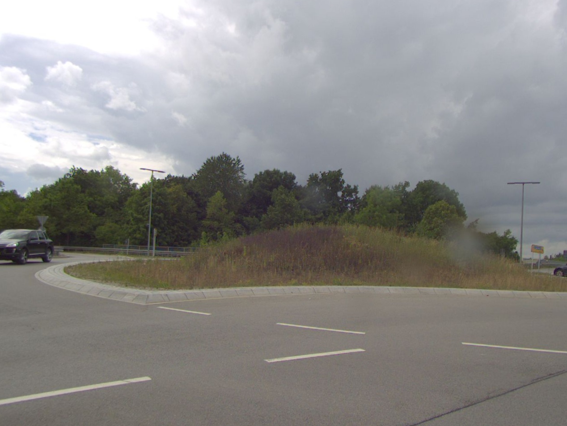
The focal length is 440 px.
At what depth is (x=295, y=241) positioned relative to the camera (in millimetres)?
21743

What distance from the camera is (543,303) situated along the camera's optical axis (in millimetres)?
12269

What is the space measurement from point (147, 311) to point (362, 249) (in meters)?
14.2

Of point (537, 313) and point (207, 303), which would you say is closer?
point (207, 303)

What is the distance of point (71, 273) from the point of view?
14231 millimetres

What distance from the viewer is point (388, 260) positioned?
2058 cm

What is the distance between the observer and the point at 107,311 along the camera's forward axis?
27.0 ft

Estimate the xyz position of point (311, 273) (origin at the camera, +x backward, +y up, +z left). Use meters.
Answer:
(-18.16, -2.41, -1.12)

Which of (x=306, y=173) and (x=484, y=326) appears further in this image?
(x=306, y=173)

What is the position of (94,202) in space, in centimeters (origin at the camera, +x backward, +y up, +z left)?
(-7041, 165, 3070)

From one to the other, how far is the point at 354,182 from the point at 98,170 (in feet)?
141

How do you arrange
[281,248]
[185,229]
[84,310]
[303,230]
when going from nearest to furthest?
[84,310] → [281,248] → [303,230] → [185,229]

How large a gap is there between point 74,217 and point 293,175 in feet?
111

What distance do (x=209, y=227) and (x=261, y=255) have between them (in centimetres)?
4287

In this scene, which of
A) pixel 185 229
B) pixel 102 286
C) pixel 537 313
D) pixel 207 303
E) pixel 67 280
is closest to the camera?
pixel 207 303

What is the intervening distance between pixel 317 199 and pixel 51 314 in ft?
238

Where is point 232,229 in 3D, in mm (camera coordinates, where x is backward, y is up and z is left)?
(-61927, -2264, 7287)

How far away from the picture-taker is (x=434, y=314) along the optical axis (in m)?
9.46

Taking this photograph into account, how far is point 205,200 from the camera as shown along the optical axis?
212 feet

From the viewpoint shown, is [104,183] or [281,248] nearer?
[281,248]

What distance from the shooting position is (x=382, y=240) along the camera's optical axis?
23343mm

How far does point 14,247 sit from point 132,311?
16.2 m

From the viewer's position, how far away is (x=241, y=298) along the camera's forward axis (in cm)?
1073
